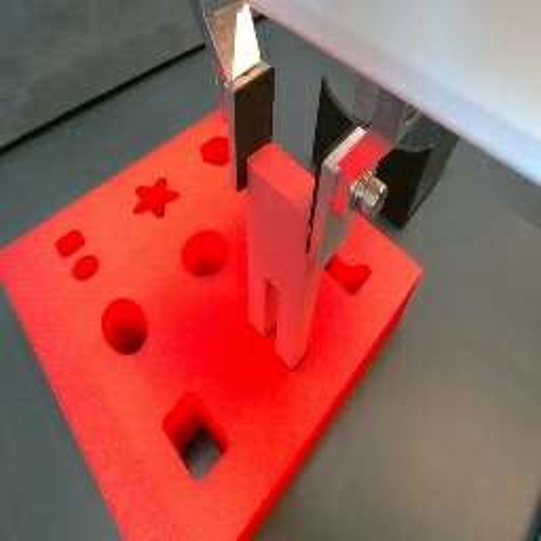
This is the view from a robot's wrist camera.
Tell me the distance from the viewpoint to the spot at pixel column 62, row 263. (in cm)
23.9 centimetres

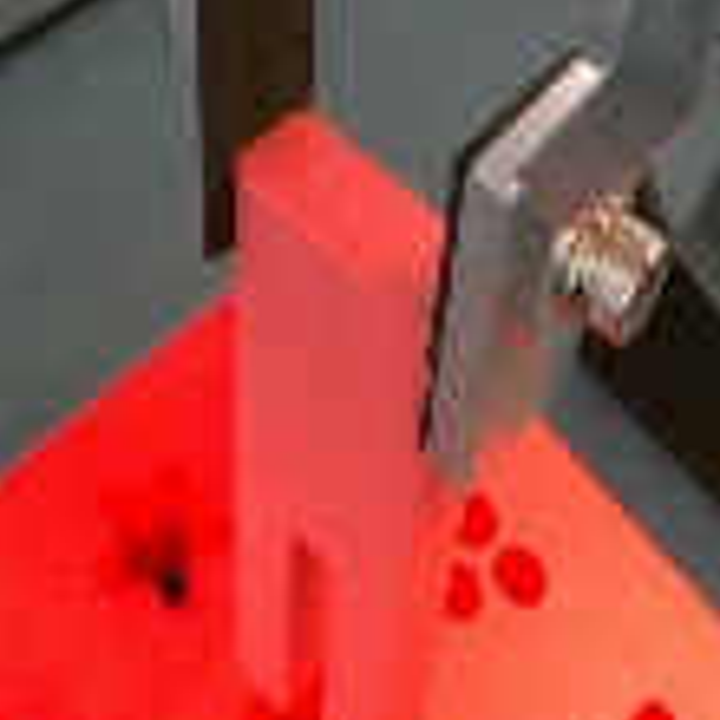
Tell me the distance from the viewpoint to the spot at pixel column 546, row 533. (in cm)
30.8 centimetres

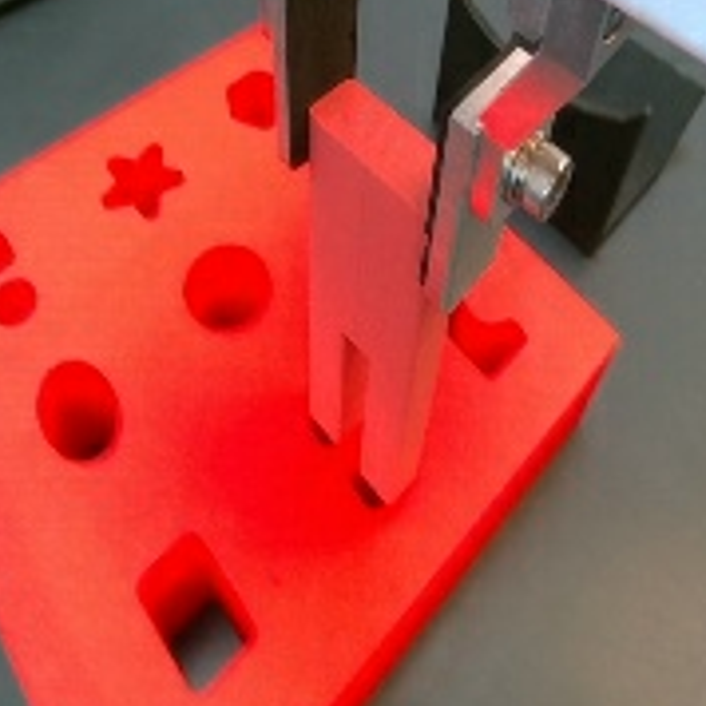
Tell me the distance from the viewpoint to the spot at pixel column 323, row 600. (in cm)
20.2 centimetres

